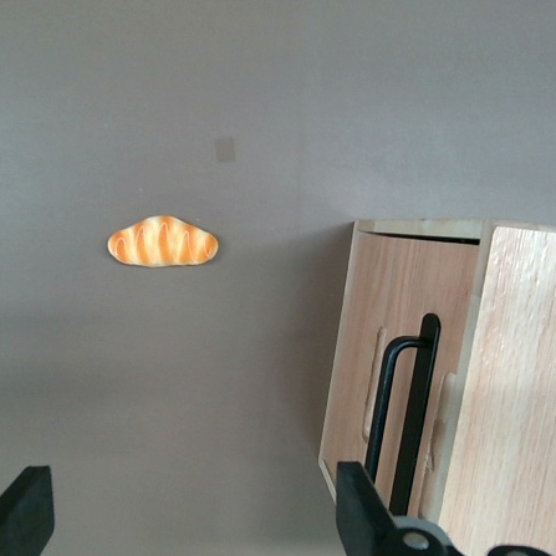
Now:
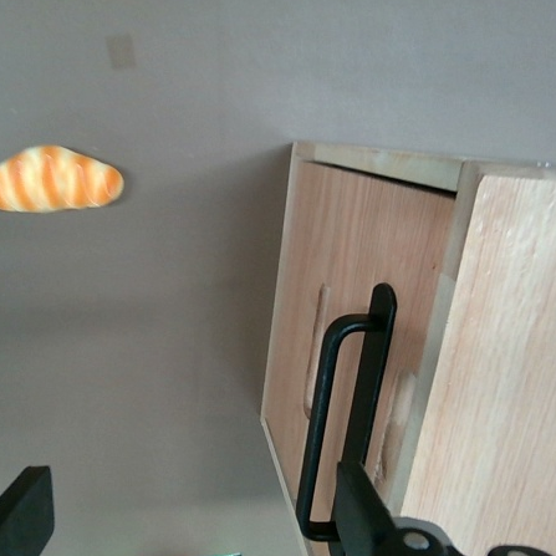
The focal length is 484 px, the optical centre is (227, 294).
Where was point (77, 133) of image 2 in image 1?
[186, 208]
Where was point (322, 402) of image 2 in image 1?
[383, 404]
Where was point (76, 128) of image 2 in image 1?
[185, 204]
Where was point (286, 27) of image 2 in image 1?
[351, 135]
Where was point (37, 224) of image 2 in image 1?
[149, 277]
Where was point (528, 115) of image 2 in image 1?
[554, 205]
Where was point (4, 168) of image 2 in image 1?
[130, 231]
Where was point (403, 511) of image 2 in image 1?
[448, 480]
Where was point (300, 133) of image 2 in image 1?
[360, 214]
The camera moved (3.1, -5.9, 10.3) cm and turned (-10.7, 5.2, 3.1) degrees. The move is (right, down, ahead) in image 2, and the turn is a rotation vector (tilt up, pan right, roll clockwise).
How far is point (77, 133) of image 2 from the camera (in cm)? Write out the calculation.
In image 1: (186, 208)
Lens distortion: small
Corrected for the turn = (186, 208) rotated by (10.7, -5.2, -3.1) degrees = (130, 112)
Disparity in x = 130 − 77 = 53 px
Pixels from centre = 130 − 227 = -97 px
Depth = (focal length × move right − pixels from centre × move ahead) / disparity = (484 × 3.1 − (-97) × 10.3) / 53 = (1500.4 − (-999.1)) / 53 = 2499.5 / 53 = 47.2 cm
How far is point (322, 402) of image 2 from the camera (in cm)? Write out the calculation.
In image 1: (383, 404)
Lens distortion: small
Corrected for the turn = (383, 404) rotated by (10.7, -5.2, -3.1) degrees = (336, 303)
Disparity in y = 303 − 402 = -99 px
Pixels from centre = 303 − 294 = 9 px
Depth = (focal length × move down − pixels from centre × move ahead) / disparity = (484 × (-5.9) − 9 × 10.3) / (-99) = (-2855.6 − 92.7) / (-99) = -2948.3 / (-99) = 29.8 cm
